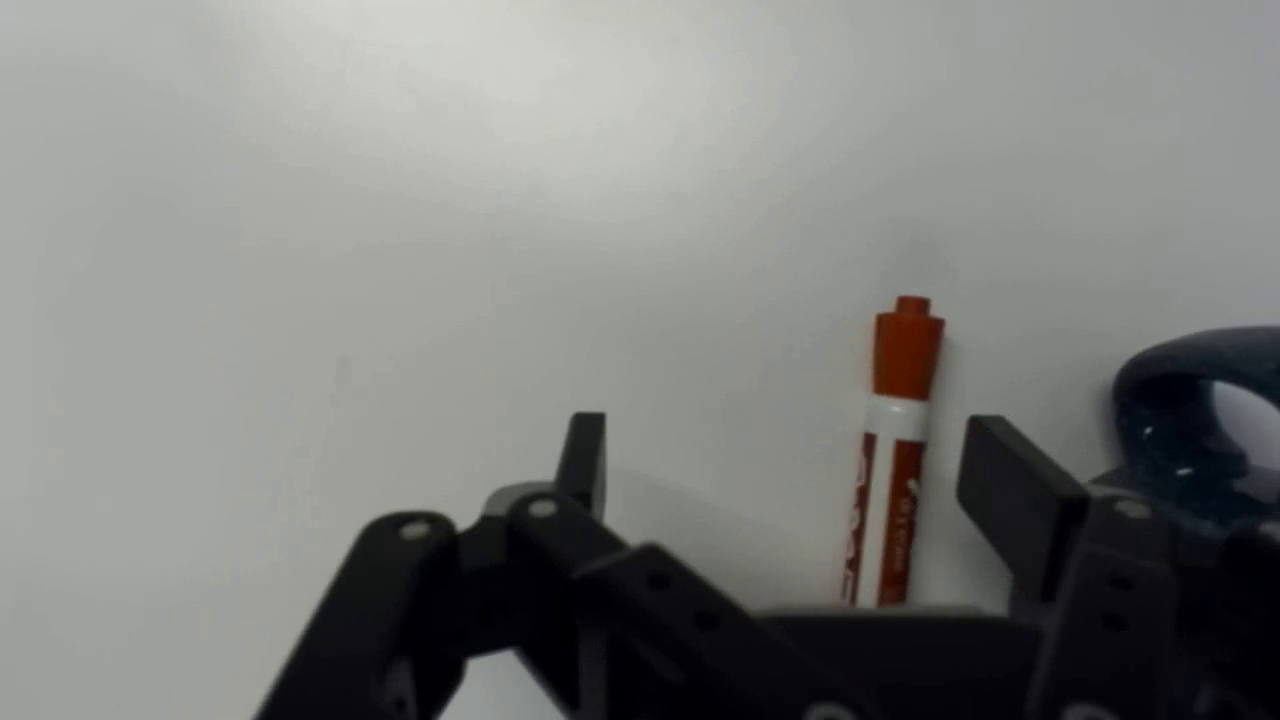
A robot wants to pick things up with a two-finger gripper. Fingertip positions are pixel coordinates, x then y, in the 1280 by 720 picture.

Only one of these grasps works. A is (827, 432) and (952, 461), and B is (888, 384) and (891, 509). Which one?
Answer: A

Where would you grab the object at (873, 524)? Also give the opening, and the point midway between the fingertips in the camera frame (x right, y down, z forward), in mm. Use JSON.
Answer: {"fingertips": [[821, 440], [959, 456]], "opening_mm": 40, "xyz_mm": [71, 25, 212]}

